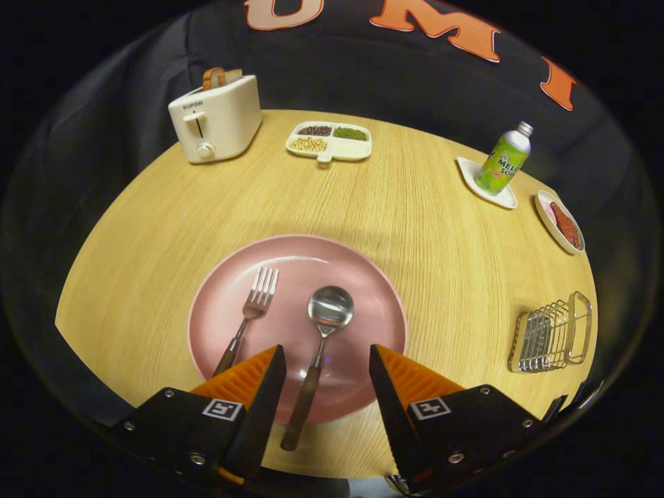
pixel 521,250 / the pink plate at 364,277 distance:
31.3 centimeters
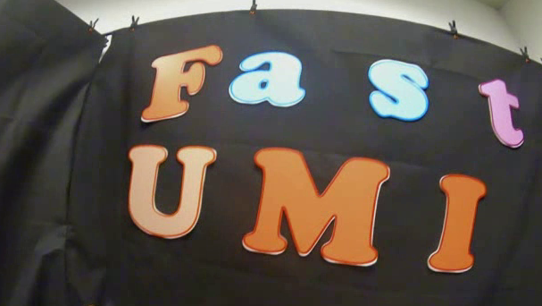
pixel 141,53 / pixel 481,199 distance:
134.7 centimeters
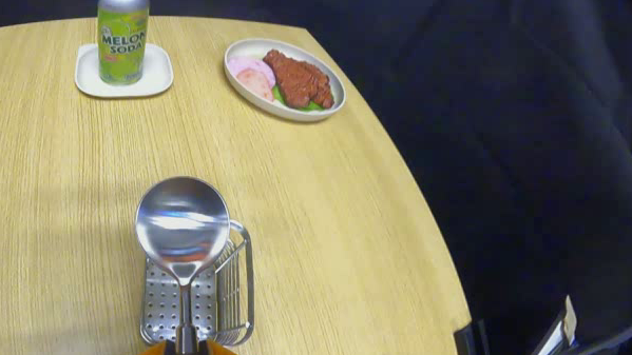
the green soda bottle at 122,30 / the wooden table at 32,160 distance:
21.2 centimeters
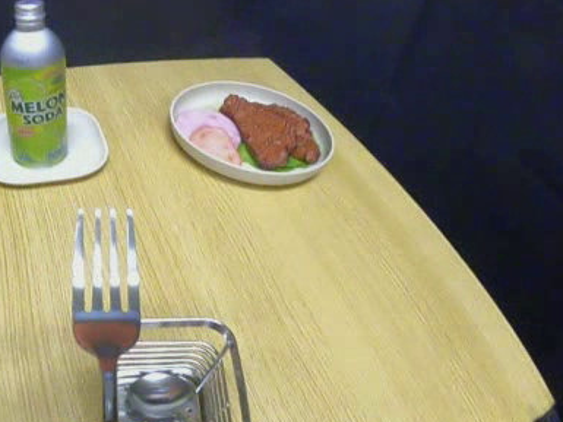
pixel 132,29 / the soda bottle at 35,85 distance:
38.4 centimeters
